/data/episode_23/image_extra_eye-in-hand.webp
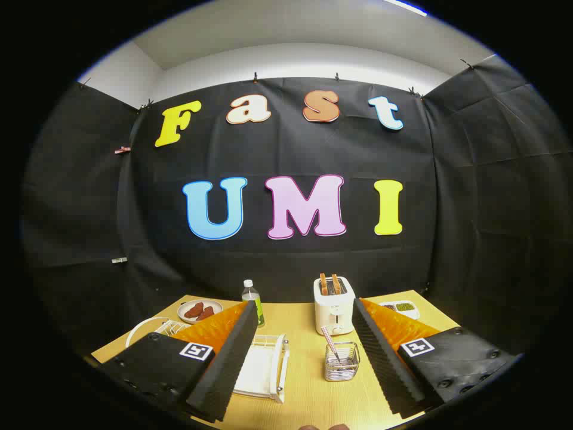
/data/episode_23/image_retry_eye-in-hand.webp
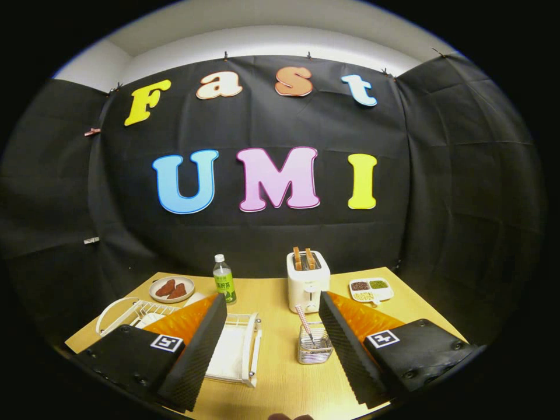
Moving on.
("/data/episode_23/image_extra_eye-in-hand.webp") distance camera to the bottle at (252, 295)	57.2 cm
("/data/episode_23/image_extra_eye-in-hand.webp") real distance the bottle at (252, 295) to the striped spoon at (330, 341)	31.2 cm
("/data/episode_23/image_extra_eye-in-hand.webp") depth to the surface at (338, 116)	84.5 cm
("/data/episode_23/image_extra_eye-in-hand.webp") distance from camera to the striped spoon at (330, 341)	33.9 cm
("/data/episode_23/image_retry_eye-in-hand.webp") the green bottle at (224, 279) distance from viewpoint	54.1 cm
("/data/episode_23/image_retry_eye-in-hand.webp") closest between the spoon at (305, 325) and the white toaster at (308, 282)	The spoon
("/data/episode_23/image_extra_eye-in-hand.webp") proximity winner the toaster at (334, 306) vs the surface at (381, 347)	The surface at (381, 347)
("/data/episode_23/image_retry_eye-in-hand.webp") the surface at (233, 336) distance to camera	38.9 cm
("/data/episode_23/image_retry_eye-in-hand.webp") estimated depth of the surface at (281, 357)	31.8 cm
